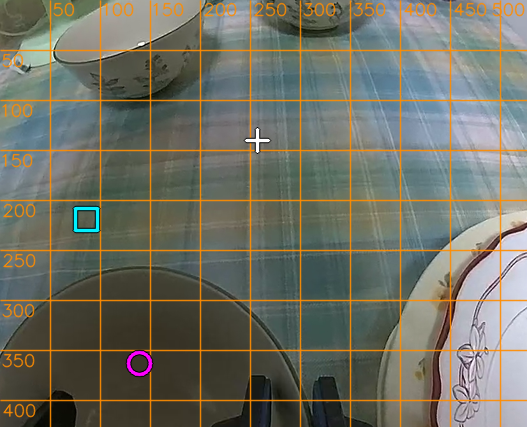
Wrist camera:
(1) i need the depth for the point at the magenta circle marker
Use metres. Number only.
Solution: 0.147
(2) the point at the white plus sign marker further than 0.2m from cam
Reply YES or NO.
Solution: YES
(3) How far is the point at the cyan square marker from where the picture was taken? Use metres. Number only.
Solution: 0.245
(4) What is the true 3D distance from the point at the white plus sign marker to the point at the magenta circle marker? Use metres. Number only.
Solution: 0.173
